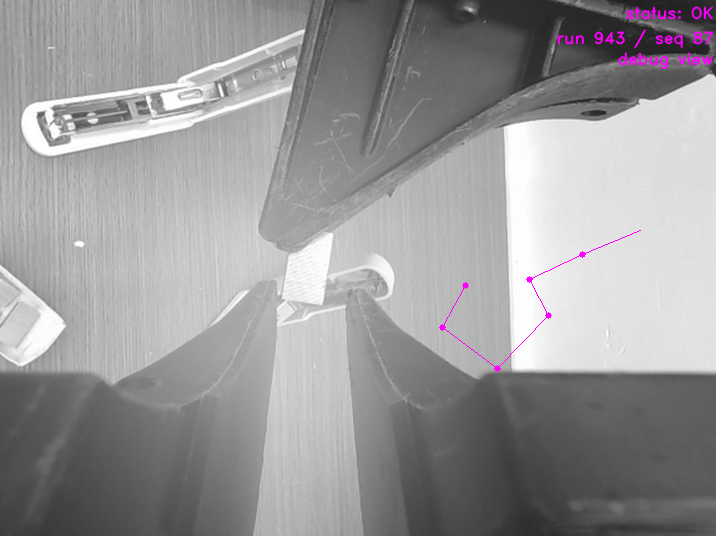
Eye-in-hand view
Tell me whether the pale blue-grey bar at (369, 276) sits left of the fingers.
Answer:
No
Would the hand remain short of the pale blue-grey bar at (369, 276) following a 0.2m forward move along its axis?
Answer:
No
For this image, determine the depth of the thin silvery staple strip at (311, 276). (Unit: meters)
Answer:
0.142m
